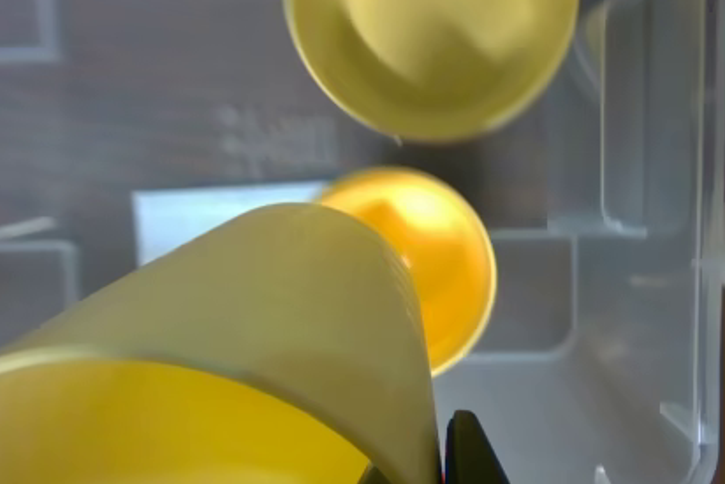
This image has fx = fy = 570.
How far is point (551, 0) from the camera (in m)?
0.247
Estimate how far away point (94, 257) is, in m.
0.319
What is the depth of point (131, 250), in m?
0.317
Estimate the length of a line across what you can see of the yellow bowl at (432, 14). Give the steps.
Real size ≈ 11.5 cm
Opposite edges: (292, 37), (569, 37)
Apparent size = 569 - 292 = 277 px
